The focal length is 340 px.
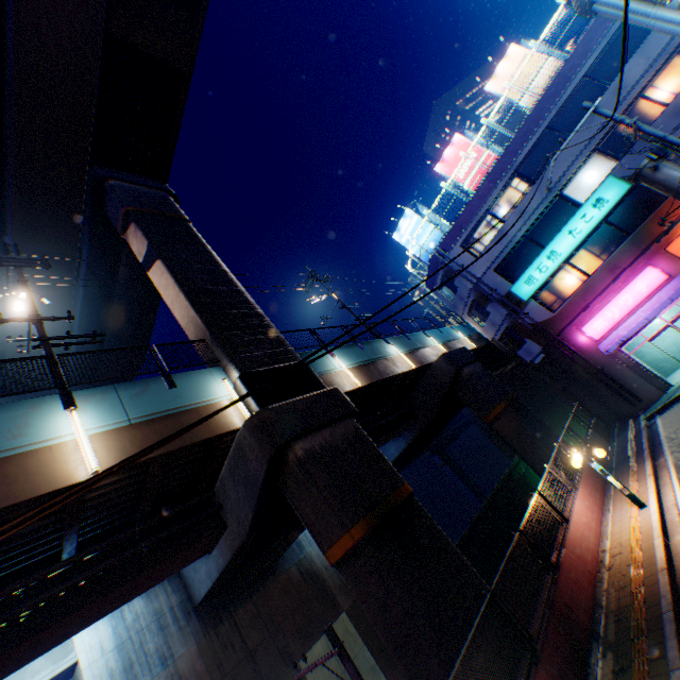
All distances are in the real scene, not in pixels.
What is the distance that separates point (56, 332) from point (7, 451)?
55.4 feet

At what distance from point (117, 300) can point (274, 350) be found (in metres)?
13.3

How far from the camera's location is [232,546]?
449 inches

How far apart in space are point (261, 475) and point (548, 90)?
2577cm

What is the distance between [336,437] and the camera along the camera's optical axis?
1105 cm

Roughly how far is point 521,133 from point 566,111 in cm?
248

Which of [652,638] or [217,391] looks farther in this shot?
[217,391]

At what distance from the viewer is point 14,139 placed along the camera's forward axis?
13.9 m

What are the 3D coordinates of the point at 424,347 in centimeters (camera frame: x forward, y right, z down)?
(2202, 547, 52)

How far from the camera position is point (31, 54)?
12664mm

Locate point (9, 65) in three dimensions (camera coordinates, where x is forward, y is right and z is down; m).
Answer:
(12.97, -12.62, -10.48)

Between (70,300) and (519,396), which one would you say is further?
(519,396)

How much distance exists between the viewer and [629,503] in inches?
451

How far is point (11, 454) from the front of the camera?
7.18 m

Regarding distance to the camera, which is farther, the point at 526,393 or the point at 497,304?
the point at 526,393

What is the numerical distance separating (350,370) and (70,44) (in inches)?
669

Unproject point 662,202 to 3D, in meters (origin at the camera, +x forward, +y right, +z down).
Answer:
(17.53, 16.63, -7.09)

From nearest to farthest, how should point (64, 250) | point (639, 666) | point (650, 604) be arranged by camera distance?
point (639, 666) < point (650, 604) < point (64, 250)

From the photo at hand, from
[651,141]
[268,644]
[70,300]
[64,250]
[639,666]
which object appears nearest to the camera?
[639,666]

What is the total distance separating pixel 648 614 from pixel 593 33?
86.2 ft

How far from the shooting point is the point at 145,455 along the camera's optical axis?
320 centimetres

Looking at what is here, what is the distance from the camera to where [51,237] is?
55.8 ft

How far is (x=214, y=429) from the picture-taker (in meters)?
9.98
